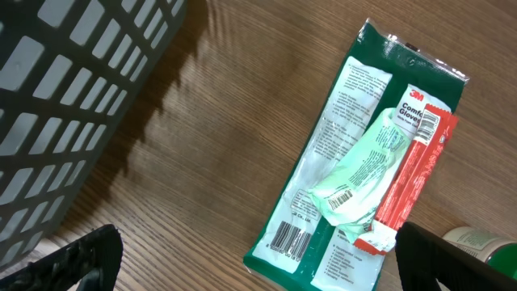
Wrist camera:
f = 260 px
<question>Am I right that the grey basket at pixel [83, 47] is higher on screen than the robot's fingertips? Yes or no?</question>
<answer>Yes.</answer>
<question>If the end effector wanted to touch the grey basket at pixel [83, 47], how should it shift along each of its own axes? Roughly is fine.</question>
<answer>0.11 m left, 0.06 m up and 0.11 m forward to reach the grey basket.</answer>
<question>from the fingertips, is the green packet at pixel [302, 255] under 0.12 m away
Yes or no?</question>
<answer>no</answer>
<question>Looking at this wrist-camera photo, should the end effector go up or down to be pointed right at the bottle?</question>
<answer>Direction: down.</answer>
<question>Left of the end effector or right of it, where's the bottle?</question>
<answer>Right, judging by the image.</answer>
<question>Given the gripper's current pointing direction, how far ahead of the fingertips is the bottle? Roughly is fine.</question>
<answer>The bottle: 0.10 m.</answer>
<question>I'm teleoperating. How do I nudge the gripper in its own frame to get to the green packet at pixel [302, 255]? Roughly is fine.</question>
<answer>The fingertips will meet the green packet at pixel [302, 255] after a gripper-frame move of 0.04 m right, 0.15 m down and 0.12 m forward.</answer>
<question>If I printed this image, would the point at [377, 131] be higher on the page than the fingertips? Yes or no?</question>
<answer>Yes.</answer>
